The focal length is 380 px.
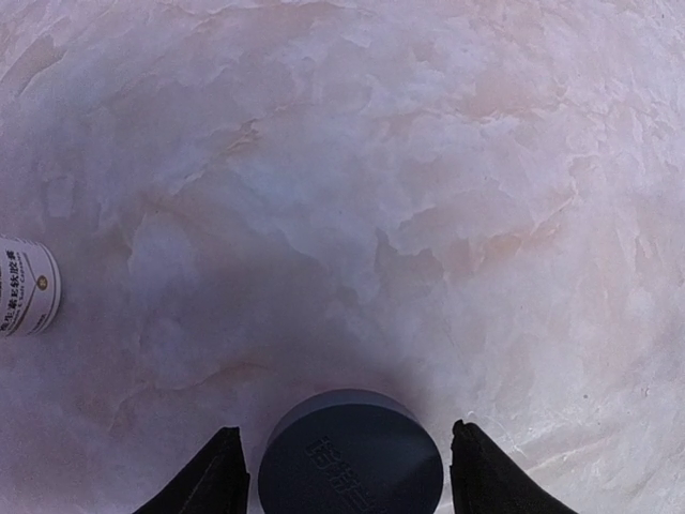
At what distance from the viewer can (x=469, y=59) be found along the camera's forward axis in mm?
127

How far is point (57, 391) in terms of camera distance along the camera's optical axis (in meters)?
0.102

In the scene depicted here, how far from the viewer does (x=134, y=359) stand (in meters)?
0.106

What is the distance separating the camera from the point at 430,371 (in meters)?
0.112

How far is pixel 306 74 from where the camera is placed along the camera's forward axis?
0.399 ft

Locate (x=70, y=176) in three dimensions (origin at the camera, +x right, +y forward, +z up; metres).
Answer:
(-0.100, 0.112, 0.030)

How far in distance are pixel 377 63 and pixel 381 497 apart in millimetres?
136

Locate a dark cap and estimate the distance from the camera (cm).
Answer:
[350, 451], 8.4 cm

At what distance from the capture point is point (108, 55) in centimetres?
11.8

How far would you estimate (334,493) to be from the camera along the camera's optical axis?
80 mm

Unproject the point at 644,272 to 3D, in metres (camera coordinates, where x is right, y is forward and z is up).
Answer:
(0.125, 0.122, -0.006)

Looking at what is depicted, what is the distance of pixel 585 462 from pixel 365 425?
10.0cm

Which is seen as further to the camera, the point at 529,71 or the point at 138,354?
the point at 529,71

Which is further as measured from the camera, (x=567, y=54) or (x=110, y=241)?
(x=567, y=54)

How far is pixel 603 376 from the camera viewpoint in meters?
0.116

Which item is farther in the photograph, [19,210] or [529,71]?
[529,71]

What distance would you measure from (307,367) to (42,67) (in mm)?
171

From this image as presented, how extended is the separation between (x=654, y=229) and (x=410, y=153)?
11.5 cm
